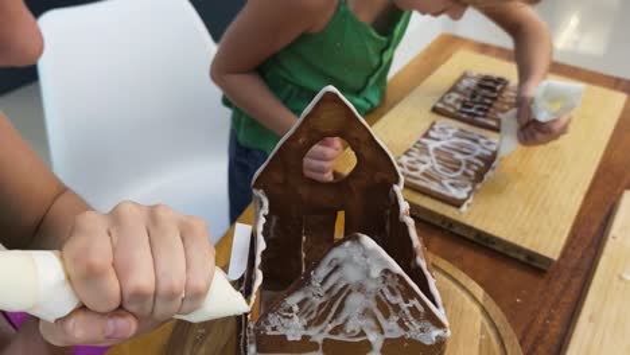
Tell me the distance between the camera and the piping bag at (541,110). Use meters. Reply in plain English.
Looks like 1.18 m.
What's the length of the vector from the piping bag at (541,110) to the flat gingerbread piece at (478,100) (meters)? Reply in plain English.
Estimated: 0.16 m.
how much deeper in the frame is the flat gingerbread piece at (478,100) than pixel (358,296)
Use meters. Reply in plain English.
Around 0.50 m, I think.
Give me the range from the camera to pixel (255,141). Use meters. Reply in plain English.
1.38 m from the camera.
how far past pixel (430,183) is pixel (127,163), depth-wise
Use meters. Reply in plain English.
I'd say 0.34 m.
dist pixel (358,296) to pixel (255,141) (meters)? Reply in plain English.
Around 0.59 m.
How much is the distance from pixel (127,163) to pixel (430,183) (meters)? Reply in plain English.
roughly 0.54 m
